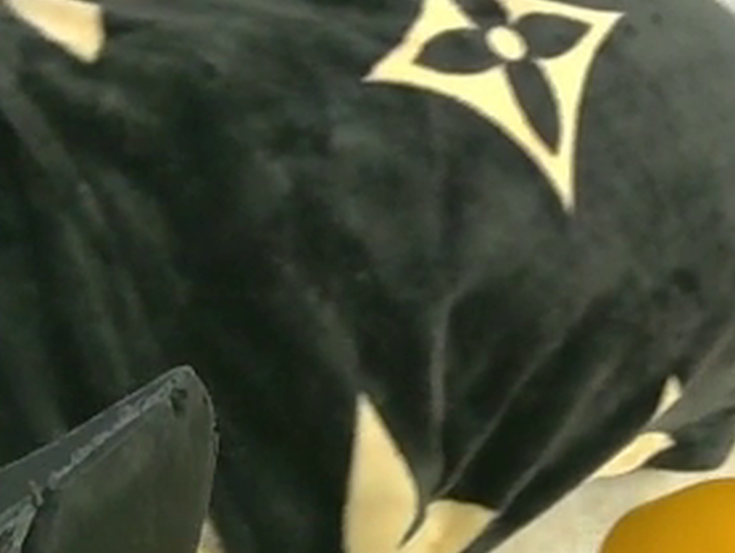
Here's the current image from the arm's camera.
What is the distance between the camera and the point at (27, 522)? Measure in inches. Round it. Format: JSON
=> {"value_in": 4}
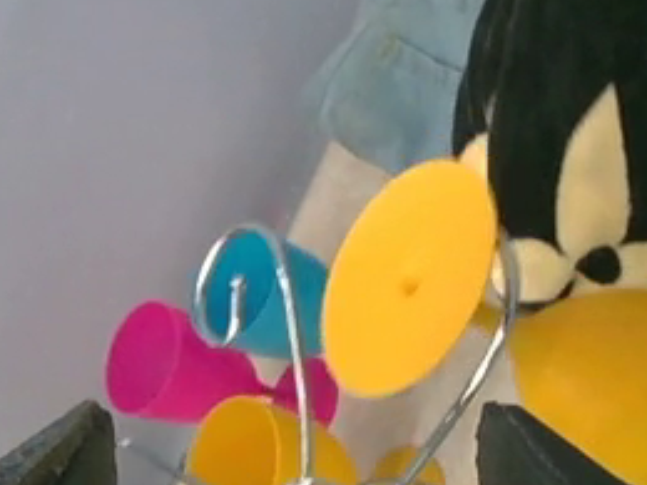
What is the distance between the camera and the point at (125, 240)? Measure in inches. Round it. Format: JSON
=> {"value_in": 33}
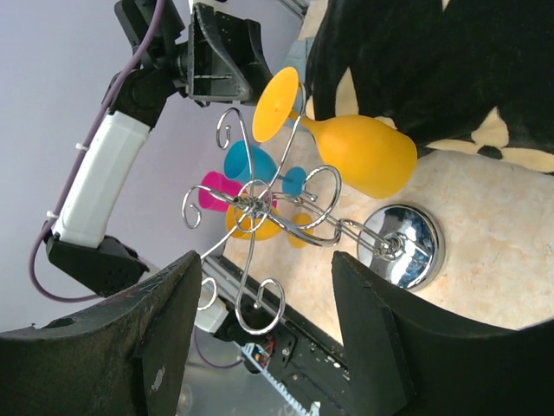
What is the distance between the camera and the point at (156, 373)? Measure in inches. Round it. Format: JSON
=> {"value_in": 4}
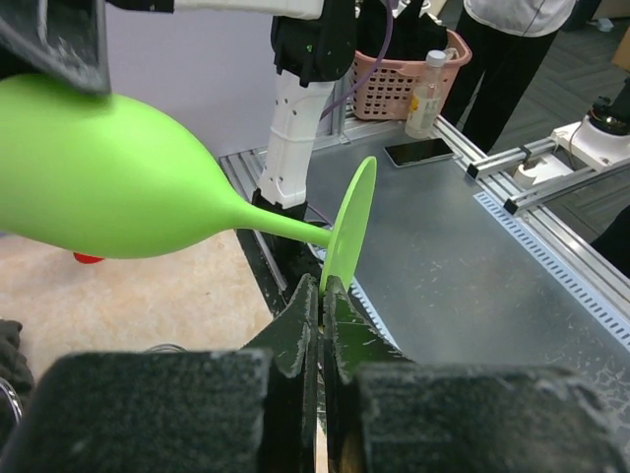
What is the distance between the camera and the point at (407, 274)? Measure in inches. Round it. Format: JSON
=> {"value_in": 27}
